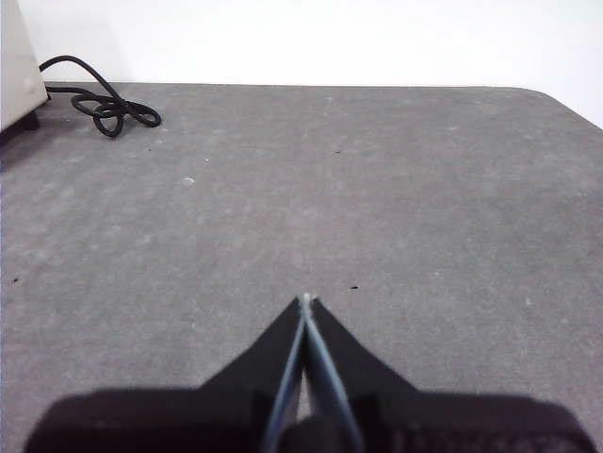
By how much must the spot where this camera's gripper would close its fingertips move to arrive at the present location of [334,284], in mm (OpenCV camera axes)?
(19, 18, 183)

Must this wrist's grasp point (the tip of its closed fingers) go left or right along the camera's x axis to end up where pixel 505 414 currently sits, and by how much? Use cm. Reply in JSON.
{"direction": "right", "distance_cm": 2.5}

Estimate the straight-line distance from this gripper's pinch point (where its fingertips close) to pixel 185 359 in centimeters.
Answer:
15.6

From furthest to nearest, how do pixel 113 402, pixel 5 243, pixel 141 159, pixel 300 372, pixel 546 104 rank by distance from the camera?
1. pixel 546 104
2. pixel 141 159
3. pixel 5 243
4. pixel 300 372
5. pixel 113 402

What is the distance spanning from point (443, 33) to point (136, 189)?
0.562 m

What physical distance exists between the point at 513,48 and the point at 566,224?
457 mm

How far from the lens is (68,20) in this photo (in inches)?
26.84

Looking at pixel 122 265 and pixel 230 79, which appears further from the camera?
pixel 230 79

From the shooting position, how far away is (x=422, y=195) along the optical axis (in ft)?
1.413

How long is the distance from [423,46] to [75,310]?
26.15 inches

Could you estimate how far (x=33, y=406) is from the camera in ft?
0.757

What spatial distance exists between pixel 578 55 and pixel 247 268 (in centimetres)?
71.4

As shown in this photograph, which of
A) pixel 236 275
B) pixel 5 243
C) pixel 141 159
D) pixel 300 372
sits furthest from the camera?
pixel 141 159

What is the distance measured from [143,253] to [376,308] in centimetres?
18.9

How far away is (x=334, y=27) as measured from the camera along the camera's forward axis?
2.304 ft

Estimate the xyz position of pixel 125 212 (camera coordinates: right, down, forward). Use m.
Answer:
(-0.168, -0.011, 0.392)

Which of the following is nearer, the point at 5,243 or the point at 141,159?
the point at 5,243

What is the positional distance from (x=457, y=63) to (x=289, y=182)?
0.466 m

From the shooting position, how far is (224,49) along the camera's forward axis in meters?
0.716

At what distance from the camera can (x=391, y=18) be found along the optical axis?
69.5cm

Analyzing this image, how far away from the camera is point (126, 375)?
24.9 centimetres

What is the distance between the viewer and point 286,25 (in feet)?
2.290

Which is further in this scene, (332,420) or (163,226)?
(163,226)

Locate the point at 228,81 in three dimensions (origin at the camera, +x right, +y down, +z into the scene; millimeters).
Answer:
(-141, -252, 747)

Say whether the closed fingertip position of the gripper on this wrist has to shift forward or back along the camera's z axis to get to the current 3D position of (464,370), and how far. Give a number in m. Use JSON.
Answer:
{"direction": "forward", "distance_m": 0.124}

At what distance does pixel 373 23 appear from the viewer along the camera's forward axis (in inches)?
27.54

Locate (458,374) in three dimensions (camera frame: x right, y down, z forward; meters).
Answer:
(0.090, 0.089, 0.256)
